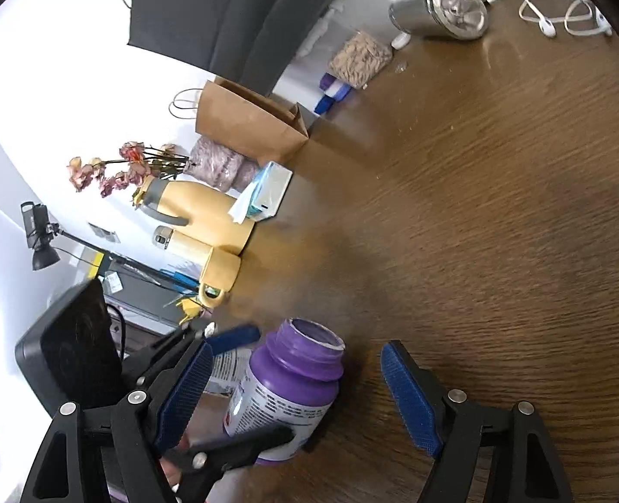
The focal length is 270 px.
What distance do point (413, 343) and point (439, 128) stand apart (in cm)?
16.1

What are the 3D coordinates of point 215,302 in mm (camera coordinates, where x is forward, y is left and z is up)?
(599, 222, -119)

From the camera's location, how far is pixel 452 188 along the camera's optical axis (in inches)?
5.84

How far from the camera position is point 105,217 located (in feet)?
4.812

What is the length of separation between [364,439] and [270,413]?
5.8 cm

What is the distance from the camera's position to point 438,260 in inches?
5.49

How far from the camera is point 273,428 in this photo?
0.359 feet

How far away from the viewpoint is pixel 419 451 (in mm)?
93

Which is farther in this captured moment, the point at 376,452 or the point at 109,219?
the point at 109,219

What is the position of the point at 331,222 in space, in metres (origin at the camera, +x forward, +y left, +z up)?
(0.281, -0.023, 0.030)

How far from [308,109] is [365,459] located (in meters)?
0.626

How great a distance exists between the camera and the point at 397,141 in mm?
226

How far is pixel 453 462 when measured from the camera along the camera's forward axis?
0.139ft

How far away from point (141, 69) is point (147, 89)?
0.071 m

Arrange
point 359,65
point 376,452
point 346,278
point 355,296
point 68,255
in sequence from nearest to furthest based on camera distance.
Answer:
point 376,452, point 355,296, point 346,278, point 359,65, point 68,255

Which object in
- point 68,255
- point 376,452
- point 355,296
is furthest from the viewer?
point 68,255

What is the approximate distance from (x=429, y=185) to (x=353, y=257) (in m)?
0.086

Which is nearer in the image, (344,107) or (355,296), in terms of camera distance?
(355,296)

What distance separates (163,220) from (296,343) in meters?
0.524

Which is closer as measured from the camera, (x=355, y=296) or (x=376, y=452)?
(x=376, y=452)

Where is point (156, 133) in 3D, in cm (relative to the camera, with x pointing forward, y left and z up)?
(67.5, 47.0, 38.0)

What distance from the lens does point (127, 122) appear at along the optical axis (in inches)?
24.73

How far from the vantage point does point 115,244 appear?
2.007 metres
